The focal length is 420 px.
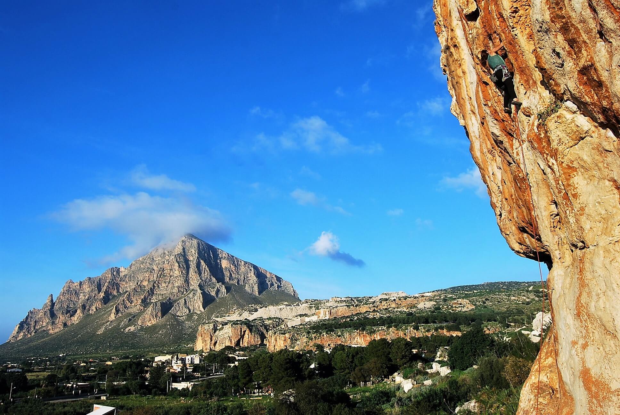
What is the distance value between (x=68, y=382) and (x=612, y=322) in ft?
272

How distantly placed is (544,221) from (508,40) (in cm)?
352

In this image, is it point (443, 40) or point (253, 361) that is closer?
point (443, 40)

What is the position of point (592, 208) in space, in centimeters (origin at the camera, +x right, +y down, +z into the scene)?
(435, 1, 654)

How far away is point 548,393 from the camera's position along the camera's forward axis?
9.04 metres

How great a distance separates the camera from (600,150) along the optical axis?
6273mm

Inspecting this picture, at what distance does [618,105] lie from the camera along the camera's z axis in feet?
18.4

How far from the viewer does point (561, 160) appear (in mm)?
6891

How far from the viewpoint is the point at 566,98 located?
6.71 meters

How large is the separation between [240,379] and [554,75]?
60.6 m

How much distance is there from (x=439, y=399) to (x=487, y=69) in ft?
78.2

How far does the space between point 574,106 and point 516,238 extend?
5.17m

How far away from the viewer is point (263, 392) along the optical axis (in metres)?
57.5

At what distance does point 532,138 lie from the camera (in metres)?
7.65

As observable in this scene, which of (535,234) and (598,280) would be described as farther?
(535,234)

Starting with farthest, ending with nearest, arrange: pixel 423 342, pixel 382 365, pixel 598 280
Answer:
pixel 423 342
pixel 382 365
pixel 598 280

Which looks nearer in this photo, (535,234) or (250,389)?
(535,234)

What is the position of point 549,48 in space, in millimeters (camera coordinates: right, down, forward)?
(3602, -2388, 6391)

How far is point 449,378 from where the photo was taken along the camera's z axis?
36.4 metres

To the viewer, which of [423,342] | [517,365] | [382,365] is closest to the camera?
[517,365]

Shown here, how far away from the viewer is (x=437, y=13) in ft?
39.0

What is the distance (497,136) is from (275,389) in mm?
50337

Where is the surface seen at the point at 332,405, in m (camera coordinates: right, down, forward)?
(1.59, 14.16, 30.42)
